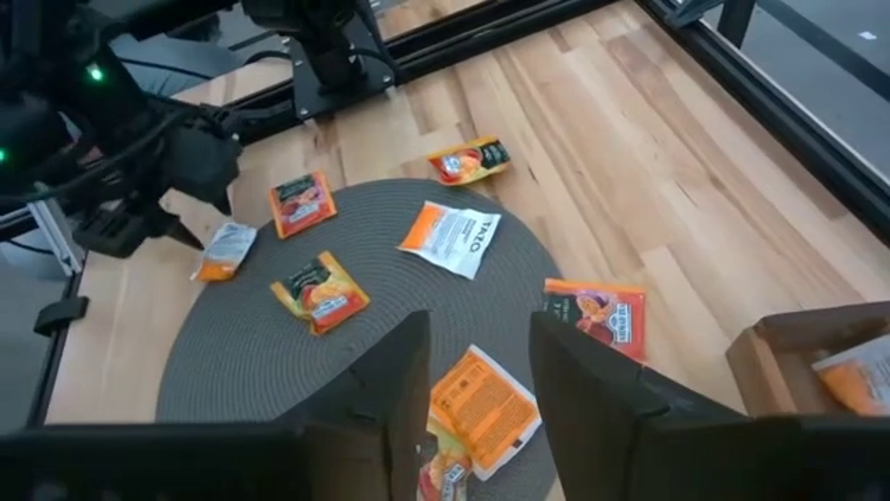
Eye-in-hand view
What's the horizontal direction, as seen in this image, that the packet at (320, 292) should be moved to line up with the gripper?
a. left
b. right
b. right

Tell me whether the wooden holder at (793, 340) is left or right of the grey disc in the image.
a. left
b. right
b. right

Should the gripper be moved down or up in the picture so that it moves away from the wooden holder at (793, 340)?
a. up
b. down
a. up

